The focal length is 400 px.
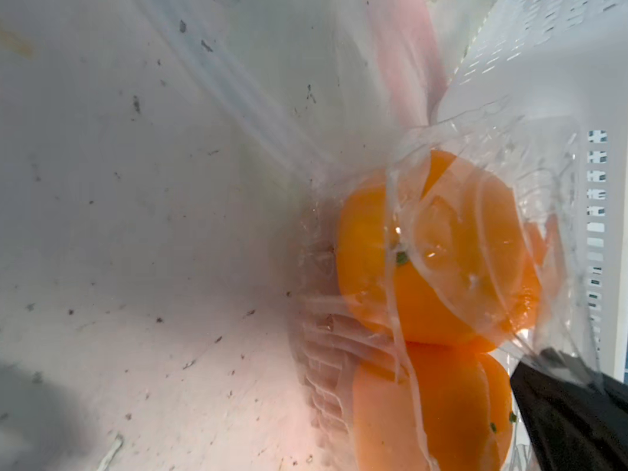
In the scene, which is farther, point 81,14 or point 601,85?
point 601,85

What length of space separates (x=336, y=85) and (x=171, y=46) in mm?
86

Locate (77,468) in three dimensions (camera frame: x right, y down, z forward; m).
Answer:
(-0.064, 0.059, 0.099)

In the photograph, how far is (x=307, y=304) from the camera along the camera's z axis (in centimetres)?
17.5

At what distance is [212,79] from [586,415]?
0.490ft

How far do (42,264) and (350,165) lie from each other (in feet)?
0.467

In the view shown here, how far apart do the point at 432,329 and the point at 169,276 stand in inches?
3.58

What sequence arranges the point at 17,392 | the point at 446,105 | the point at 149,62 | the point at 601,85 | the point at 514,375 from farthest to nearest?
1. the point at 446,105
2. the point at 601,85
3. the point at 514,375
4. the point at 149,62
5. the point at 17,392

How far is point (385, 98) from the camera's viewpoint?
0.752 ft

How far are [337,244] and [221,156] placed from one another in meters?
0.054

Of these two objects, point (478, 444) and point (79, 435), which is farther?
point (478, 444)

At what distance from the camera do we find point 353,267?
149mm

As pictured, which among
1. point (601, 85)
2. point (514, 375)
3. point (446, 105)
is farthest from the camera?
point (446, 105)

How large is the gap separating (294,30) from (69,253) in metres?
0.120

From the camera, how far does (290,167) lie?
0.547 feet

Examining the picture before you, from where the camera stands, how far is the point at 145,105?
117 millimetres

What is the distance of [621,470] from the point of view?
0.103m

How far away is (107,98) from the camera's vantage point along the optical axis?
109mm

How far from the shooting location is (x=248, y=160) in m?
0.149

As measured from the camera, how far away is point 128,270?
113 mm

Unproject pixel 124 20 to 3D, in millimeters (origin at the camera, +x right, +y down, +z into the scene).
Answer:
(-53, -55, 113)

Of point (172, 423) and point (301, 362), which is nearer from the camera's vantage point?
point (172, 423)

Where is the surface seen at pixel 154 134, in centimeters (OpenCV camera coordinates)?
(-4.8, -2.8, 11.9)
